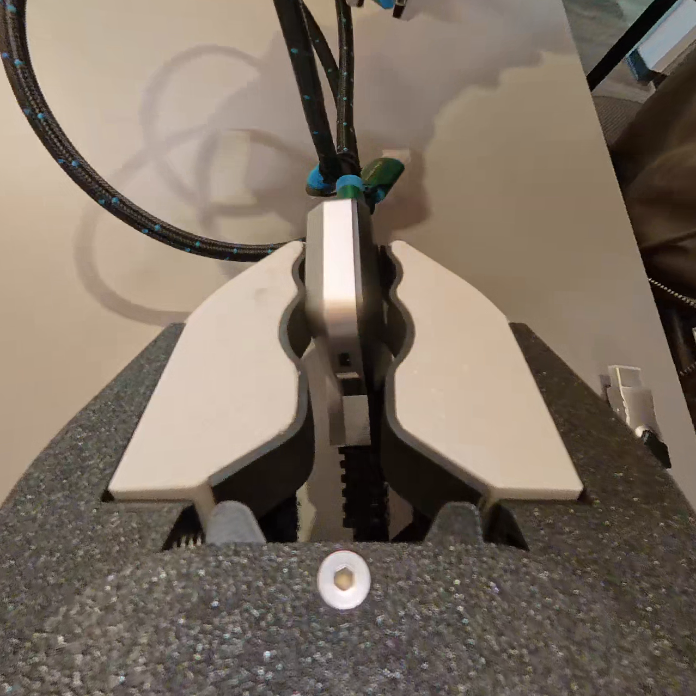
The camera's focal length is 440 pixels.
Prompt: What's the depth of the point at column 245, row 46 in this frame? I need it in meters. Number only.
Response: 0.235

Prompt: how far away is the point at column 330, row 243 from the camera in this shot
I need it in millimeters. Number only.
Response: 105

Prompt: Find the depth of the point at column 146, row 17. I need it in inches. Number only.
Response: 8.7

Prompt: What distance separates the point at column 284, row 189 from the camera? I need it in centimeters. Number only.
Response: 21.4

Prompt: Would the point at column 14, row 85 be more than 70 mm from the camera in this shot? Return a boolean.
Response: true

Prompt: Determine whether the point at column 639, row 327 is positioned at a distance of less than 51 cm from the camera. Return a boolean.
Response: true

